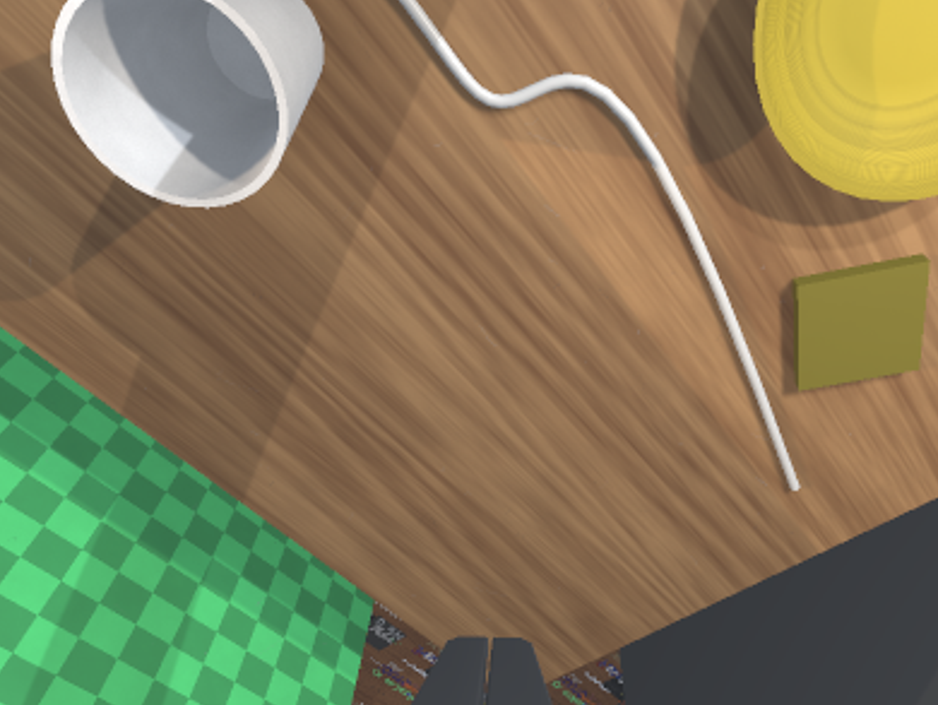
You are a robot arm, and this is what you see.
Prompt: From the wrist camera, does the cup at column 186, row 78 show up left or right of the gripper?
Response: left

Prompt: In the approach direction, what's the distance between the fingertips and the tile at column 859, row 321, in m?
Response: 0.29 m

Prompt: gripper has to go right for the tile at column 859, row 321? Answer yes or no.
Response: yes

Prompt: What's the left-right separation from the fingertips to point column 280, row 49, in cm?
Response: left: 9 cm

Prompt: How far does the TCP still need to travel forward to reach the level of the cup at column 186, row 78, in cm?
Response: 26 cm

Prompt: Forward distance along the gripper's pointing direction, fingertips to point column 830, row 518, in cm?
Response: 30 cm

